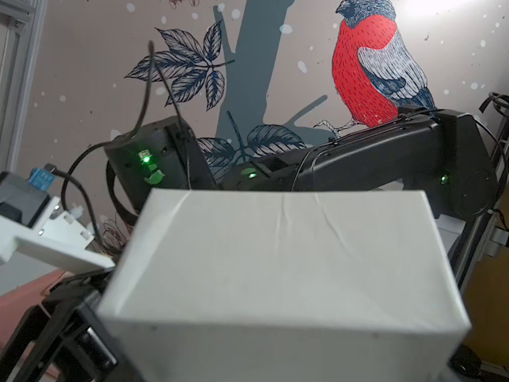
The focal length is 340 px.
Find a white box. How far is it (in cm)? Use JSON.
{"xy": [282, 309], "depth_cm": 6.6}
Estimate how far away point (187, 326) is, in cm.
6.6
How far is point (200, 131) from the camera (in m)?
0.729
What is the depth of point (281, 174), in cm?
32.3
